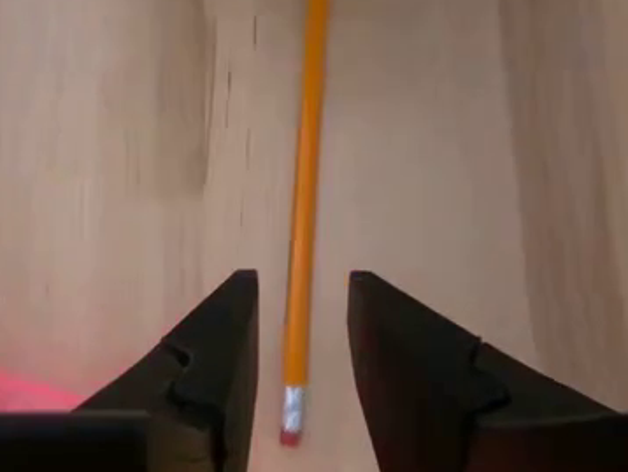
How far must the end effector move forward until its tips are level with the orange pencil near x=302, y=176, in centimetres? The orange pencil near x=302, y=176 is 10.1 centimetres ahead.
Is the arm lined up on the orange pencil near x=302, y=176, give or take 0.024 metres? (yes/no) Yes
